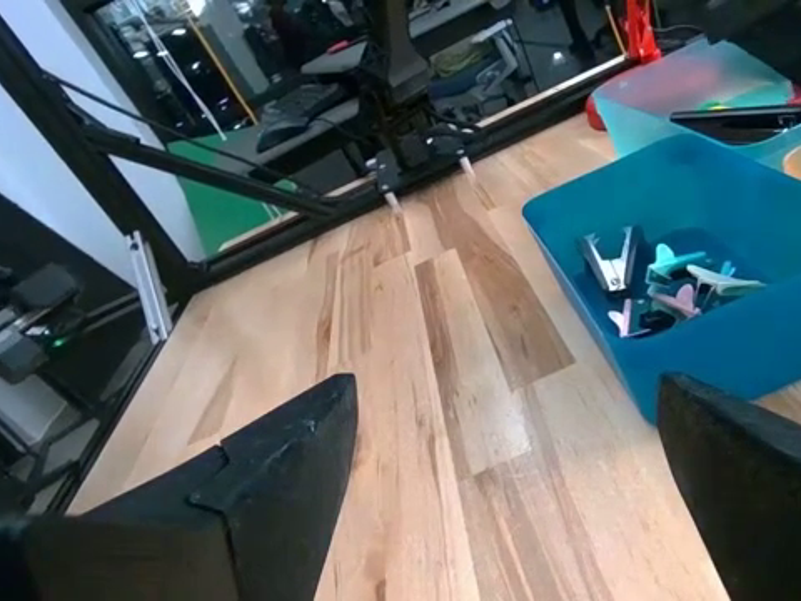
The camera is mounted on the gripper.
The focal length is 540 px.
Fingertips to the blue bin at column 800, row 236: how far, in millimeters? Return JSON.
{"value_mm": 240}
